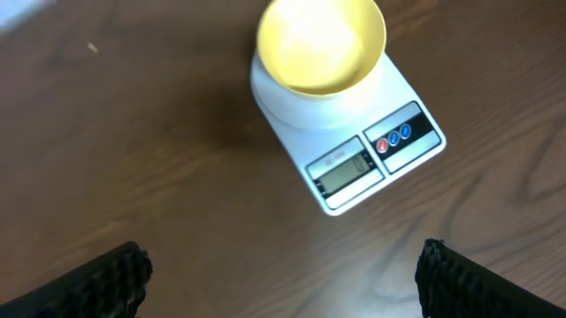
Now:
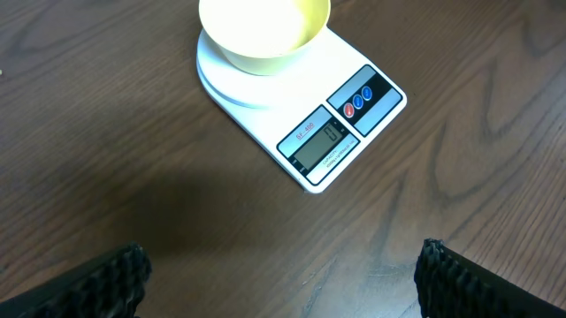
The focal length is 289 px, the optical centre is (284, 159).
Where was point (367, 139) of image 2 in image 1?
[393, 176]
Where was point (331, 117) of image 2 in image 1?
[363, 148]
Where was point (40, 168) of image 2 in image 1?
[115, 140]
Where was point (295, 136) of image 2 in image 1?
[325, 161]
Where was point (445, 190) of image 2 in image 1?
[456, 241]
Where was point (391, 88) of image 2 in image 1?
[432, 130]
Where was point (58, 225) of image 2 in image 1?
[124, 191]
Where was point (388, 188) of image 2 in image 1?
[400, 226]
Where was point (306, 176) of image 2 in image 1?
[326, 199]
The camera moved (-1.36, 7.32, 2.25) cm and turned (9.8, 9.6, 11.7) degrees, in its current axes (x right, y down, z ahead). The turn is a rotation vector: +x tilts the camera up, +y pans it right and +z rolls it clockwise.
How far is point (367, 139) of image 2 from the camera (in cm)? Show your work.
Same point in image 1: (393, 176)
Lens distortion: small
Corrected for the turn = (393, 176) rotated by (-9.8, -9.6, -11.7) degrees = (348, 207)
Disparity in y = 207 - 139 = 68 px
Pixels from centre = 207 - 159 = 48 px
Depth = (focal length * move down - pixels from centre * move ahead) / disparity = (289 * 7.32 - 48 * 2.25) / 68 = (2115.48 - 108) / 68 = 2007.48 / 68 = 29.5 cm
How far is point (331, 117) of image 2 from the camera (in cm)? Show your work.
Same point in image 1: (363, 148)
Lens distortion: small
Corrected for the turn = (363, 148) rotated by (-9.8, -9.6, -11.7) degrees = (314, 186)
Disparity in y = 186 - 117 = 69 px
Pixels from centre = 186 - 159 = 27 px
Depth = (focal length * move down - pixels from centre * move ahead) / disparity = (289 * 7.32 - 27 * 2.25) / 69 = (2115.48 - 60.75) / 69 = 2054.73 / 69 = 29.8 cm
